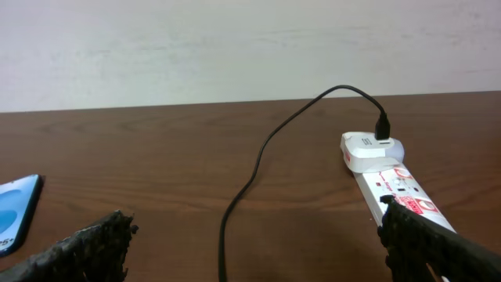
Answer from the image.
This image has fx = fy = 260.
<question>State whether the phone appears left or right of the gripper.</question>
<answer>left</answer>
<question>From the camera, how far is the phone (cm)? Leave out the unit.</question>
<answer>37.6</answer>
